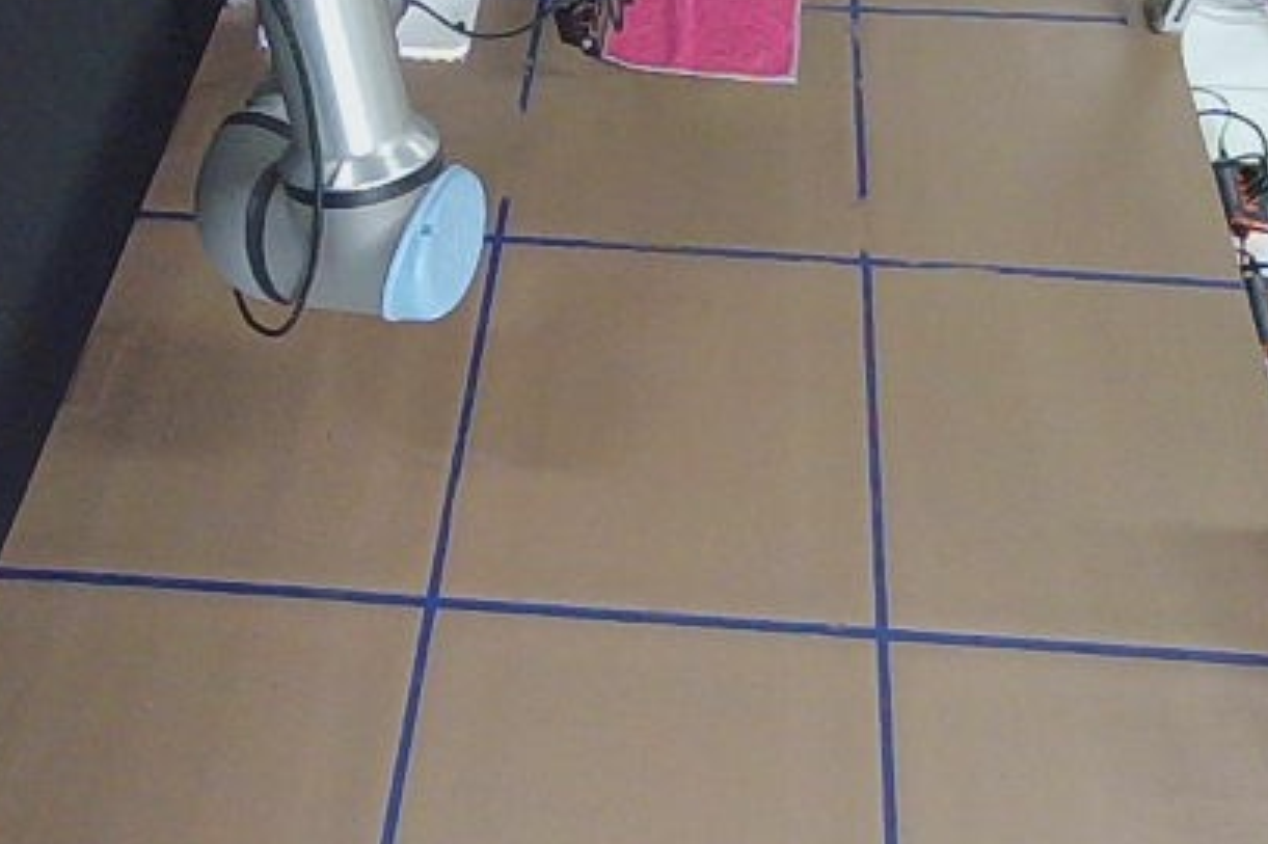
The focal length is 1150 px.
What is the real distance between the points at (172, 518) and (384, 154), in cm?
48.6
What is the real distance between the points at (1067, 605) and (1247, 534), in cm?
19.1
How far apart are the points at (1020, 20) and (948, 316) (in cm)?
47.6
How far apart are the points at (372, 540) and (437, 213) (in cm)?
39.4
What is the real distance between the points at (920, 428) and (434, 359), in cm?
48.8
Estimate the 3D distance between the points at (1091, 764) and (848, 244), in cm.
55.6
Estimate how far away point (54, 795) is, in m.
0.93
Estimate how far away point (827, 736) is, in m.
0.96
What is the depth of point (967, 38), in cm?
144.3
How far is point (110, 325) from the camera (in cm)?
118.9
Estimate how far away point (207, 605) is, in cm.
102.2
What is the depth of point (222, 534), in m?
1.06
